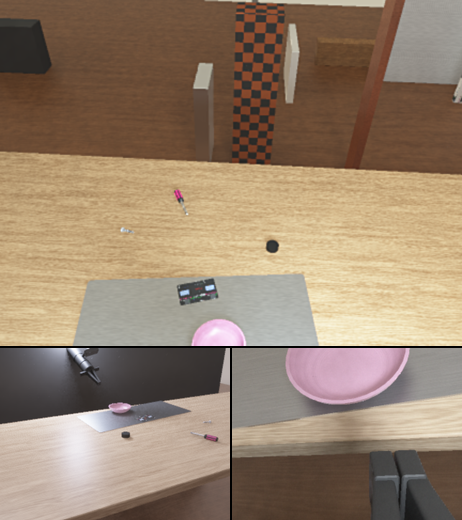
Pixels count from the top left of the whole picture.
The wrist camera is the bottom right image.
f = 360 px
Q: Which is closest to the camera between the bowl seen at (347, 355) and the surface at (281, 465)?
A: the bowl seen at (347, 355)
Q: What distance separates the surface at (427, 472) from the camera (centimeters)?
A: around 119.7 cm
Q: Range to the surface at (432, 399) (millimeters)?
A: around 288 mm
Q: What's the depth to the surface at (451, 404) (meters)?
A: around 0.283 m
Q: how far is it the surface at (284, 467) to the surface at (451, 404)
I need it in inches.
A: around 42.5 in
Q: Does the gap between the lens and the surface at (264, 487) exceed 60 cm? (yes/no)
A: yes
